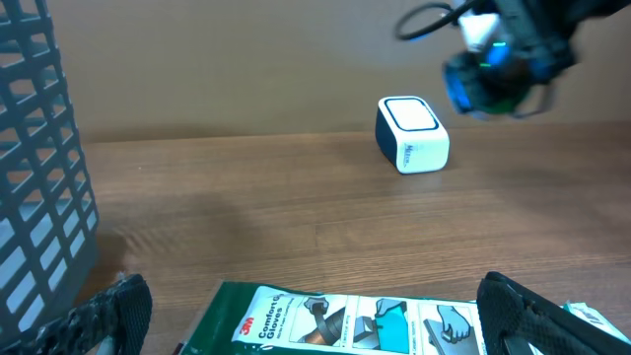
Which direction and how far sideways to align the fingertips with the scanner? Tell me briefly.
Around 0.144m right.
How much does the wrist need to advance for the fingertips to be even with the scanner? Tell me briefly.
0.389m.
